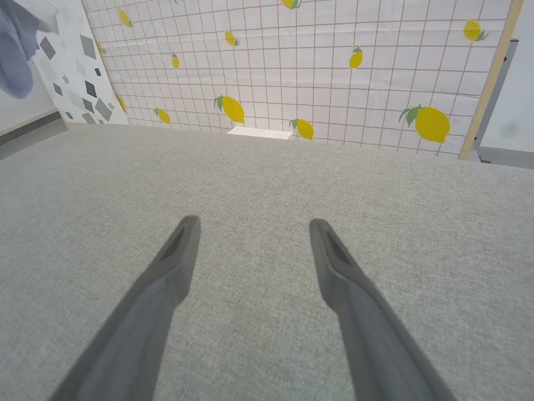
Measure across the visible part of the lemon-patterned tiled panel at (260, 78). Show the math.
Actual size ≈ 123.4 cm
Endpoints: (109, 78), (486, 78)
Size in pixels = 486 - 109 = 377 px
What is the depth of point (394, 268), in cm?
17.3
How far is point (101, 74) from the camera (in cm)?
112.9
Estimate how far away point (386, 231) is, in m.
0.198
